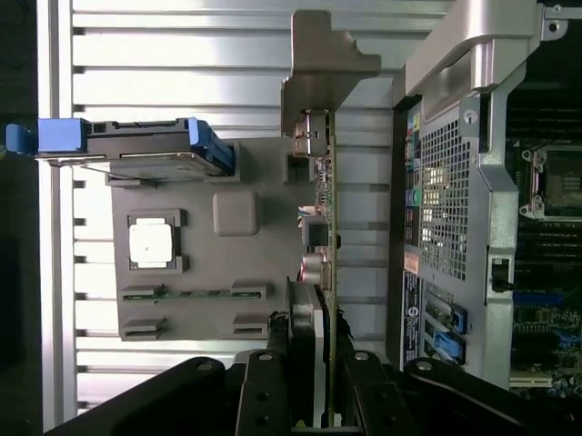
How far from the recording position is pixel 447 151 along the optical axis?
0.266 m

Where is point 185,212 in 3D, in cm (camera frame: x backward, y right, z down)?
(-36.9, -10.7, -1.0)

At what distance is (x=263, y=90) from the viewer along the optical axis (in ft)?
1.220

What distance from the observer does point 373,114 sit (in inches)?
14.61

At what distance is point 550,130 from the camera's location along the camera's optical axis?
1.151 feet

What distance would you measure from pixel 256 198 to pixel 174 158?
0.189 ft

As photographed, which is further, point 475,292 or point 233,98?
point 233,98

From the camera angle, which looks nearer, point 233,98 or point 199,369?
point 199,369

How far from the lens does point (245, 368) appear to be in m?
0.107

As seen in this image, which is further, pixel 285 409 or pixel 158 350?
pixel 158 350

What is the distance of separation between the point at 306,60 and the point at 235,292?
28.5 centimetres

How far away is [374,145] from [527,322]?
0.239 meters

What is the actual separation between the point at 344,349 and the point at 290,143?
279mm

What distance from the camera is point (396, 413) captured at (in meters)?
0.076

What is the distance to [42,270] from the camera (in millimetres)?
381

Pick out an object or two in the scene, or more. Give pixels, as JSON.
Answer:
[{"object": "gpu", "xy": [329, 219]}]

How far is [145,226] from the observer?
35.5 cm

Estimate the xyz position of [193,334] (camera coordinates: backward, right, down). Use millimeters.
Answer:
(-373, -101, 118)
